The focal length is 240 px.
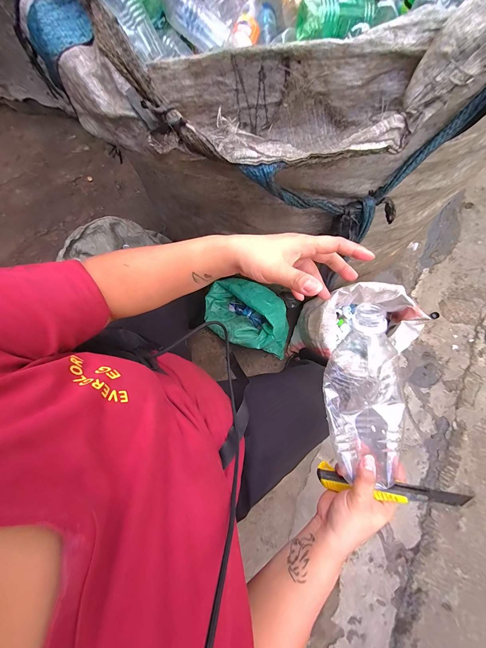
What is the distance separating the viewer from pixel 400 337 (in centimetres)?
82.0

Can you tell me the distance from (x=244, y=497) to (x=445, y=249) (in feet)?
4.43

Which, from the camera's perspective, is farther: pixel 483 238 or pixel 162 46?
pixel 483 238

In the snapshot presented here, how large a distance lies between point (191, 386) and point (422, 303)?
44.20 inches

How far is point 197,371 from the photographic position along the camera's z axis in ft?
1.50

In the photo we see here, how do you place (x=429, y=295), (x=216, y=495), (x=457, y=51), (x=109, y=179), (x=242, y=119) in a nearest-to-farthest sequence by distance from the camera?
(x=216, y=495) → (x=457, y=51) → (x=242, y=119) → (x=429, y=295) → (x=109, y=179)

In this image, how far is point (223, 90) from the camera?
15.62 inches

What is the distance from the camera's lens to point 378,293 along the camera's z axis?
31.42 inches

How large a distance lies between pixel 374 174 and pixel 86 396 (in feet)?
1.91

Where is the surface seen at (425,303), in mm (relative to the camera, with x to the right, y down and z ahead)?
(807, -92, 1078)

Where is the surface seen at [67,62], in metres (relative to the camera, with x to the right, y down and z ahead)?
(-0.288, -0.430, 0.402)

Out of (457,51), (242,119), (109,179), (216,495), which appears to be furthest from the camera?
(109,179)

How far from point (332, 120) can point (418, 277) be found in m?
0.97

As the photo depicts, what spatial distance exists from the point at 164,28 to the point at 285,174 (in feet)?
1.55

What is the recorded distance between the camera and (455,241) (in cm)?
114.7

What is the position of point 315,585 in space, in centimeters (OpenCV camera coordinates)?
(8.2, 29.3, 27.4)

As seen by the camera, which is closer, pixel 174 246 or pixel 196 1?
pixel 174 246

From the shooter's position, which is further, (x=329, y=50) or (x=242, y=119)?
(x=242, y=119)

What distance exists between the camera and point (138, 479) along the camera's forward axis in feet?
0.65

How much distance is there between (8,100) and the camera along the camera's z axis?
1.24 m

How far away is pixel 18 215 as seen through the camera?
1.25 metres

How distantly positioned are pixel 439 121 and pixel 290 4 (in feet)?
1.16

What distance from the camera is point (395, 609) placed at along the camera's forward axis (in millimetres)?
820
